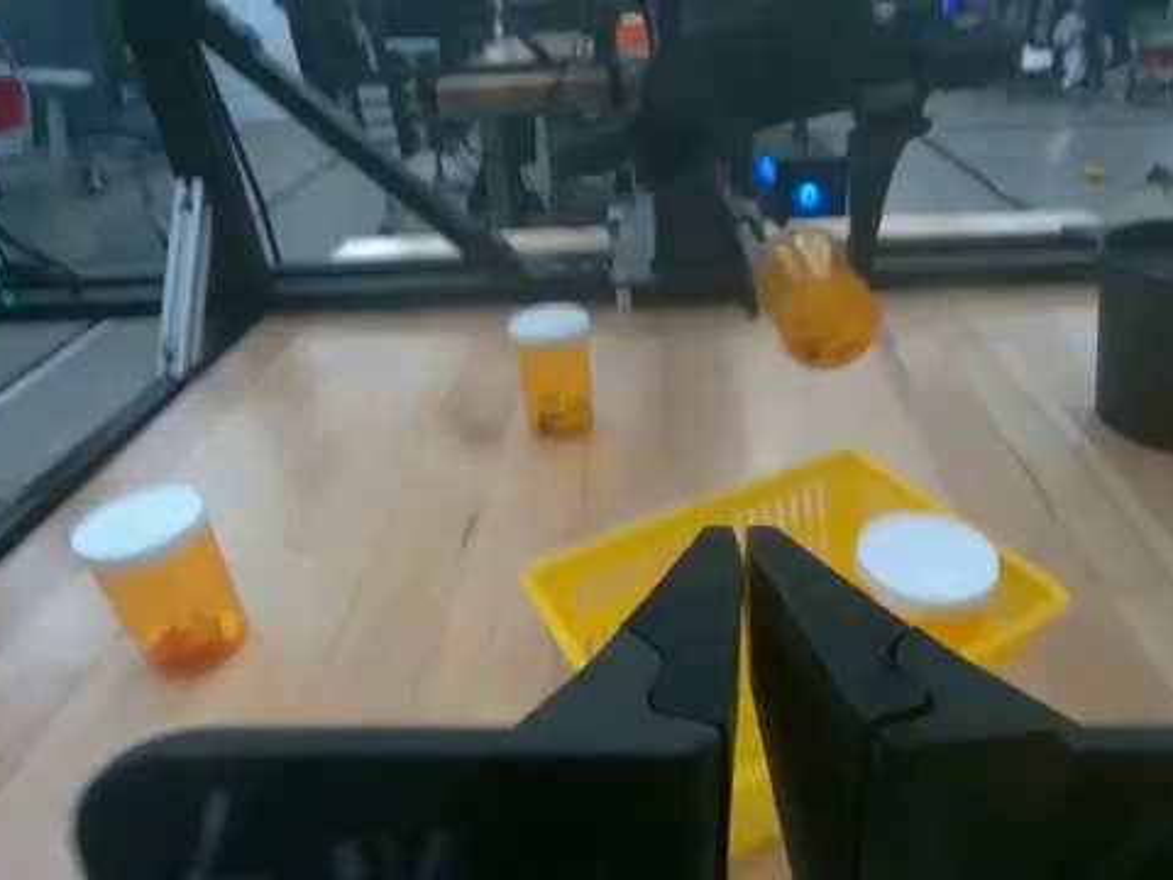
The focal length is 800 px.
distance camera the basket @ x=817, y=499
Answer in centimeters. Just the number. 33.7
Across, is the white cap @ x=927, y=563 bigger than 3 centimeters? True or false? true
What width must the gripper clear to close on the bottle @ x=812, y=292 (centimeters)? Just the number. 3.9
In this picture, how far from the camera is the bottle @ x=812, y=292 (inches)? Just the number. 12.6
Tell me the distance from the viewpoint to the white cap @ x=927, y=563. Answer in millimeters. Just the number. 262
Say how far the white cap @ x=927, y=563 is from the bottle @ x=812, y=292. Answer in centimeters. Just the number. 11.9
